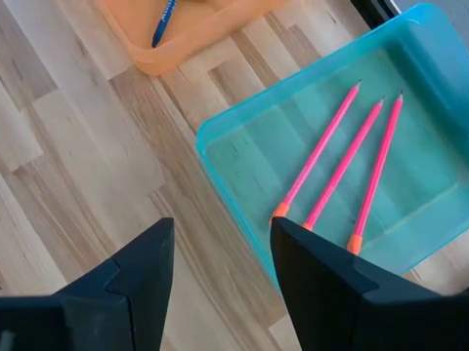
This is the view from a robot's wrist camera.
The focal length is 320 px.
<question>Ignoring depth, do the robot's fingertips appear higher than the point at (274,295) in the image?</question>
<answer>Yes.</answer>
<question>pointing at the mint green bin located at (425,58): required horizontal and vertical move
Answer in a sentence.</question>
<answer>Slide 217 mm right and 55 mm up.</answer>
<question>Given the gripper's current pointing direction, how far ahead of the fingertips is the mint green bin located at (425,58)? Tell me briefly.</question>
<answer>About 240 mm along the axis.</answer>
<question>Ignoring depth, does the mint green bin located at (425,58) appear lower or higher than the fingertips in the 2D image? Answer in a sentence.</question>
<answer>In the 2D image, the mint green bin located at (425,58) appears higher than the fingertips.</answer>
